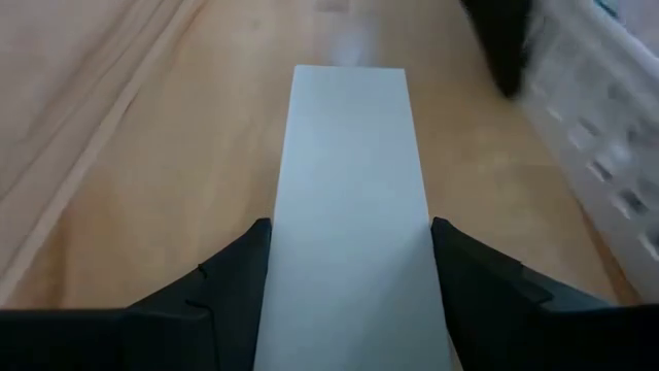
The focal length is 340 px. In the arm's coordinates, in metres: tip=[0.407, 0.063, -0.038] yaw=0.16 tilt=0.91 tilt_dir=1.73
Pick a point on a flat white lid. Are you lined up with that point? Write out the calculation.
Flat white lid: pixel (345, 196)
Where the gripper would land if it went straight down: (361, 241)
Offset right in the picture ≈ -0.005 m
Offset up in the picture ≈ 0.011 m
Picture right, in the arm's axes = (cos(yaw), sin(yaw)) = (cos(0.16), sin(0.16)) = (0.987, 0.159)
Picture up, in the arm's axes = (-sin(yaw), cos(yaw)) = (-0.159, 0.987)
Move = offset right * picture right + offset up * picture up = -0.005 * (0.987, 0.159) + 0.011 * (-0.159, 0.987) = (-0.007, 0.010) m
Target = tip + move = (0.407, 0.063) + (-0.007, 0.010) = (0.400, 0.073) m
Distance to move = sqrt((-0.007)^2 + 0.010^2) = 0.012 m
Lined up (within 0.02 m)? 0.012 < 0.02, so yes
